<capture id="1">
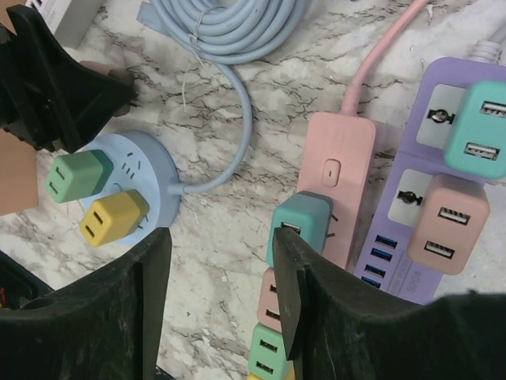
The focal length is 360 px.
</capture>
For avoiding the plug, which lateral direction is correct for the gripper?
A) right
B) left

B)

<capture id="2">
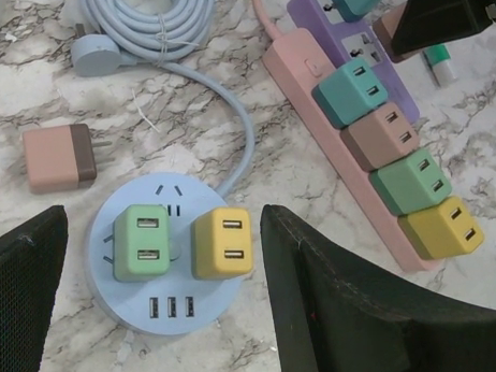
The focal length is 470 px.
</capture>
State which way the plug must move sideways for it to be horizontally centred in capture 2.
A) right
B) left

B)

